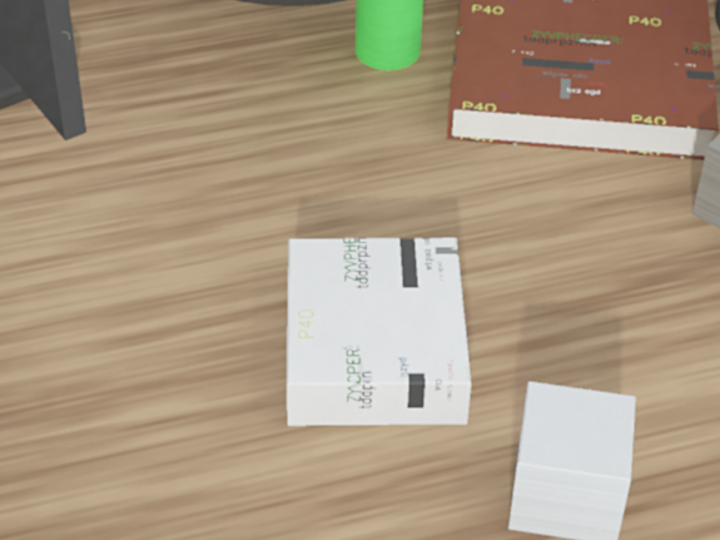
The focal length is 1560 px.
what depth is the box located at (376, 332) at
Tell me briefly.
The depth of the box located at (376, 332) is 59.5 centimeters.
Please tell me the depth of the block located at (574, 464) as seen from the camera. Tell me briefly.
In camera coordinates, the block located at (574, 464) has a depth of 53.4 centimeters.
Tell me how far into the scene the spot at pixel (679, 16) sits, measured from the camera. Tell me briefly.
The spot at pixel (679, 16) is at a depth of 75.3 centimeters.
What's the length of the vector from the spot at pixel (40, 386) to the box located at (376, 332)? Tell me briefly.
distance from the spot at pixel (40, 386) to the box located at (376, 332) is roughly 13.2 centimeters
